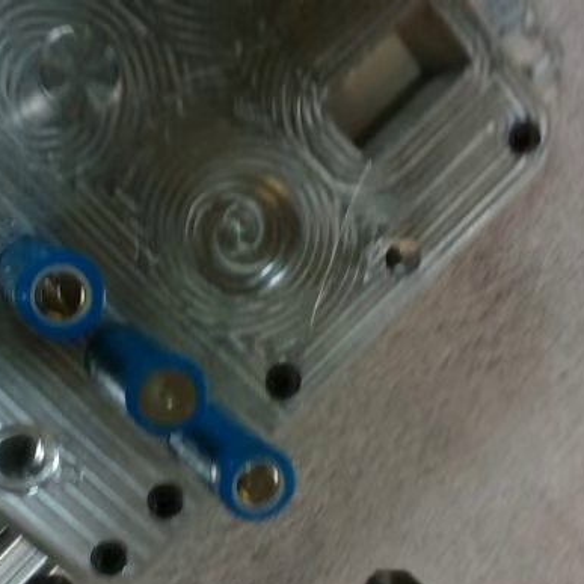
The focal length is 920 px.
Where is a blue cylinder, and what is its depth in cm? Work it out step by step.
Location: (53, 285)
Opposite edges: (35, 331), (64, 250)
Span in pixels = √((64 − 35)² + (331 − 250)²) = 86 px
True span ≈ 1.9 cm
Depth = focal length × true span ÷ span in pixels = 920 × 1.9 ÷ 86 = 20.3 cm
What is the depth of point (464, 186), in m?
0.25
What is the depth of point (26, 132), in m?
0.22
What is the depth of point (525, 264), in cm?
32.8
